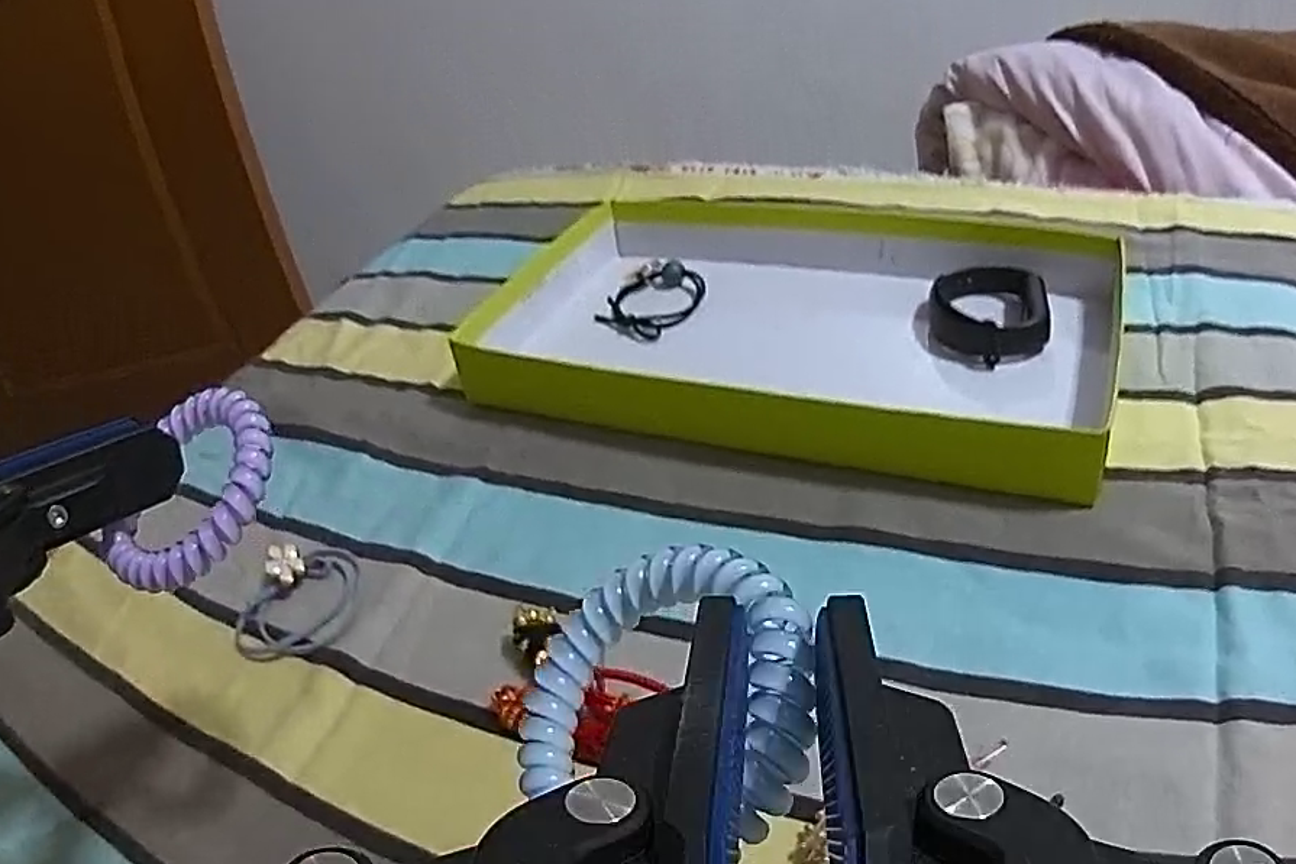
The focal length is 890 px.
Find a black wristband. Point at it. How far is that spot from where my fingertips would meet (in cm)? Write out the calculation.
Where the fingertips would meet: pixel (778, 648), depth ≈ 12.9 cm
Black wristband: pixel (1023, 335), depth ≈ 37.1 cm
Forward = object depth - fingertip depth = 37.1 - 12.9 = 24.2 cm
Right of the fingertips ≈ 10.7 cm
Down from the fingertips ≈ -6.6 cm
Straight-line distance = √(forward² + right² + down²) = √(24.2² + 10.7² + (-6.6)²) = 27.3 cm
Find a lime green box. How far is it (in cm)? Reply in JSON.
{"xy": [814, 295], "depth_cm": 44.2}
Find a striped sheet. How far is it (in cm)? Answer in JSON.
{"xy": [1231, 647], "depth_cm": 24.5}
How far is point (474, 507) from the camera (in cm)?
34.3
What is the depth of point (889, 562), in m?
0.30
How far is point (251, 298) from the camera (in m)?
1.08
